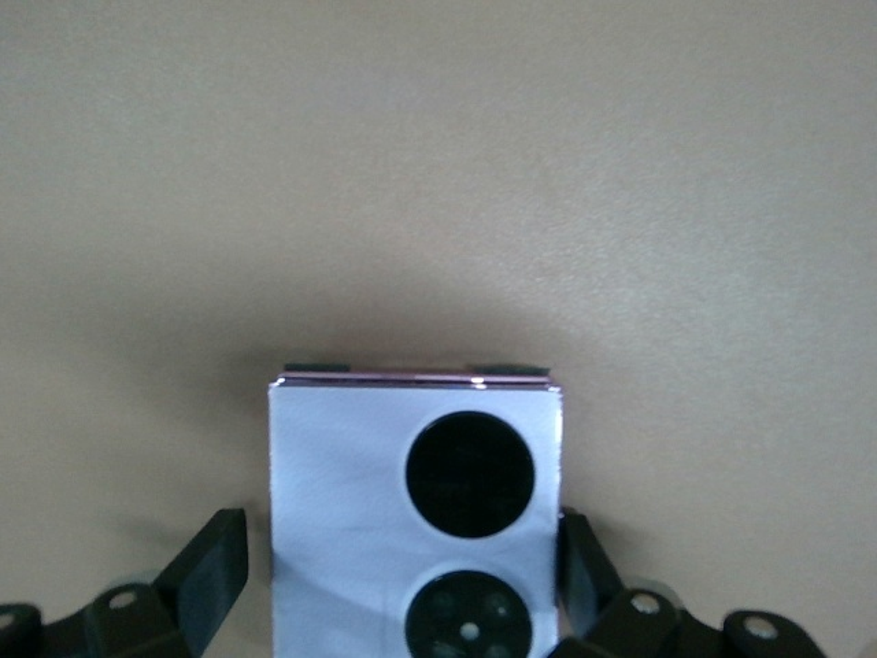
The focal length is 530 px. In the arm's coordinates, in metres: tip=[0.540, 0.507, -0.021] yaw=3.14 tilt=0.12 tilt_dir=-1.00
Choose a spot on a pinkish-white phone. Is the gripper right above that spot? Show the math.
Pinkish-white phone: pixel (413, 514)
Going straight down, the gripper lands at: (407, 524)
Offset right in the picture: about 0.005 m
Offset up in the picture: about 0.014 m
Picture right, in the arm's axes = (cos(yaw), sin(yaw)) = (cos(3.14), sin(3.14)) = (-1.000, 0.002)
Picture up, in the arm's axes = (-sin(yaw), cos(yaw)) = (-0.002, -1.000)
Move = offset right * picture right + offset up * picture up = 0.005 * (-1.000, 0.002) + 0.014 * (-0.002, -1.000) = (-0.005, -0.014) m
New position = tip + move = (0.540, 0.507) + (-0.005, -0.014) = (0.535, 0.493) m
Distance to move = sqrt((-0.005)^2 + (-0.014)^2) = 0.015 m
Lined up (within 0.02 m)? 0.015 < 0.02, so yes
